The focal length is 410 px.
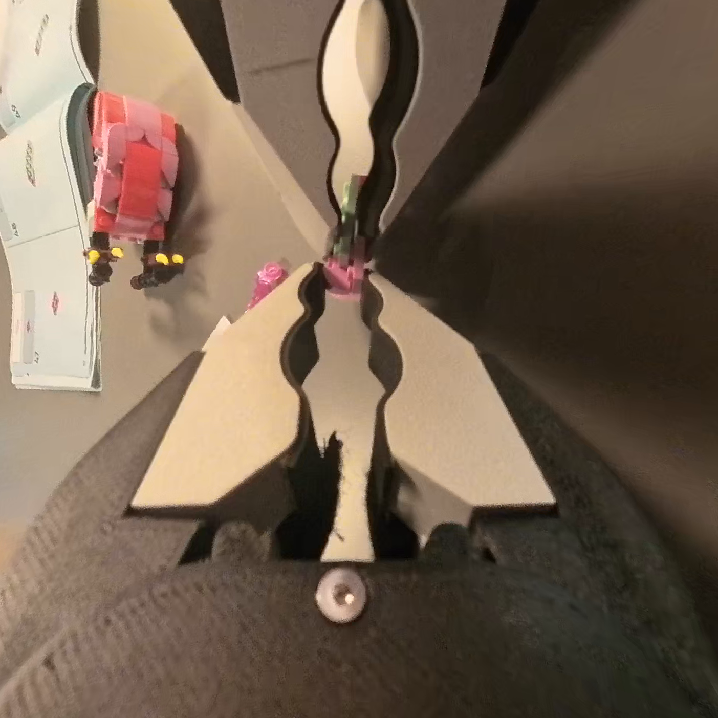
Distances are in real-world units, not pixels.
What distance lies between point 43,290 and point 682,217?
35.9 centimetres

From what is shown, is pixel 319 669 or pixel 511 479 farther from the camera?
pixel 511 479

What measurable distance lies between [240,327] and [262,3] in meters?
0.07

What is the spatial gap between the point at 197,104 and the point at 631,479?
23.8 centimetres

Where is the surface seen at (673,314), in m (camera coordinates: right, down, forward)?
(0.081, -0.013, 0.108)

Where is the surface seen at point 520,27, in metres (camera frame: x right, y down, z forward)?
(0.038, -0.078, 0.089)

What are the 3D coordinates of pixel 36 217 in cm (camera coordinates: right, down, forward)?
(-22.5, -10.0, 27.0)

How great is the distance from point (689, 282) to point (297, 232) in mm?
131

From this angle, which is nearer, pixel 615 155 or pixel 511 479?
pixel 511 479

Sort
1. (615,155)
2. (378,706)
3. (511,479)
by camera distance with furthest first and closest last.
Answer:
(615,155)
(511,479)
(378,706)

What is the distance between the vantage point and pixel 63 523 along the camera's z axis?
63 mm

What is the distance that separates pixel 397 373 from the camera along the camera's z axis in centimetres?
9.6

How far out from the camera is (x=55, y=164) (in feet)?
0.79

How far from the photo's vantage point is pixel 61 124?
0.23 meters

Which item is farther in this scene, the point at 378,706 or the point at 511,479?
the point at 511,479

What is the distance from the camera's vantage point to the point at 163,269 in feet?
0.67

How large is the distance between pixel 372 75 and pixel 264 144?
5.3cm

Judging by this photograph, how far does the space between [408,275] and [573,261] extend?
52 millimetres

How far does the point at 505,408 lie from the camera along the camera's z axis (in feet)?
0.27

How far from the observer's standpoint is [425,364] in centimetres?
9.3

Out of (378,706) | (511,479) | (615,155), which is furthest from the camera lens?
(615,155)

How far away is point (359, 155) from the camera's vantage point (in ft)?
0.49

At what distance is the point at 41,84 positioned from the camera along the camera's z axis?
25.8cm
